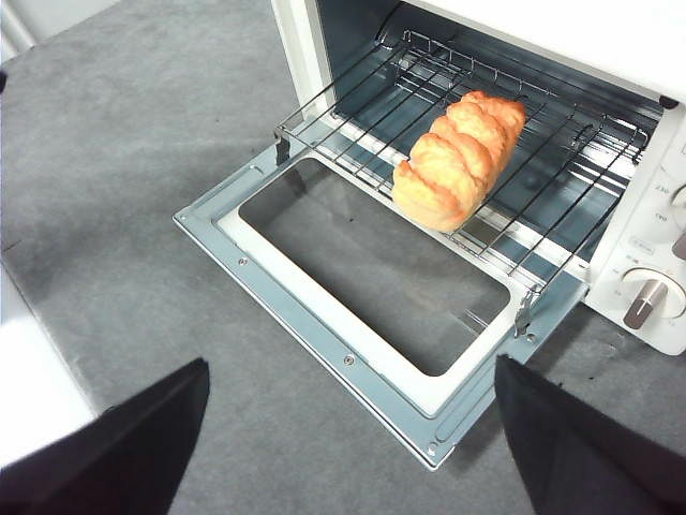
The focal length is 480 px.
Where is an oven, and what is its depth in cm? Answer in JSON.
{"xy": [408, 308], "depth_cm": 38.6}
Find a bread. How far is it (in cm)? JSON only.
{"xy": [458, 160], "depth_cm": 30.5}
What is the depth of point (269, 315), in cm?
39.8
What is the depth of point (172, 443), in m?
0.10
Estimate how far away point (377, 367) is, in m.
0.32
